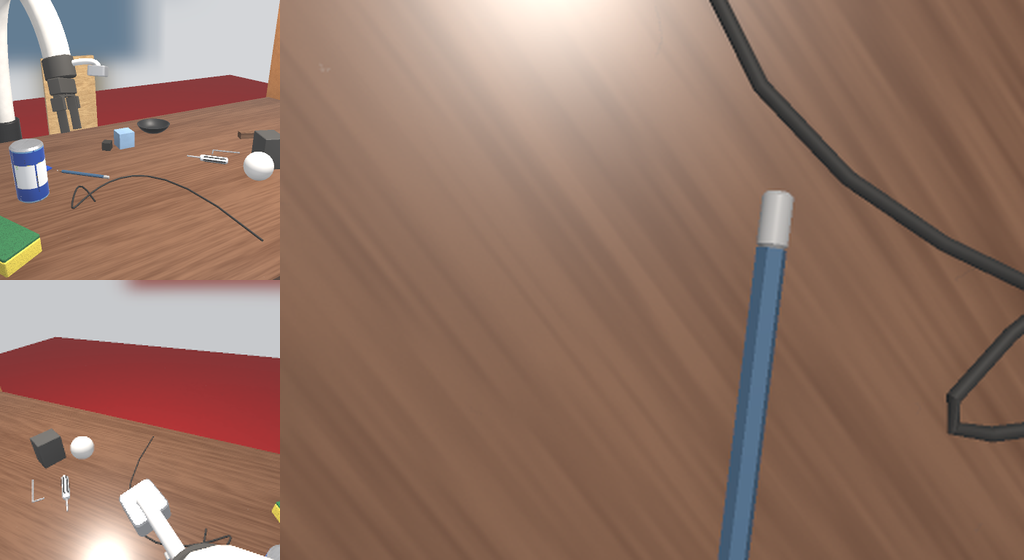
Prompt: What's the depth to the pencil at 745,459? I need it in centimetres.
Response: 22

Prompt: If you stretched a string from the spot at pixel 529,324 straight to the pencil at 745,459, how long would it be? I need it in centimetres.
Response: 6

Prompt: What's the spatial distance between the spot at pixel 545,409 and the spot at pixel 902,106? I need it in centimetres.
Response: 12

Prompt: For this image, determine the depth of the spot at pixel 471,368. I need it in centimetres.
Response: 22

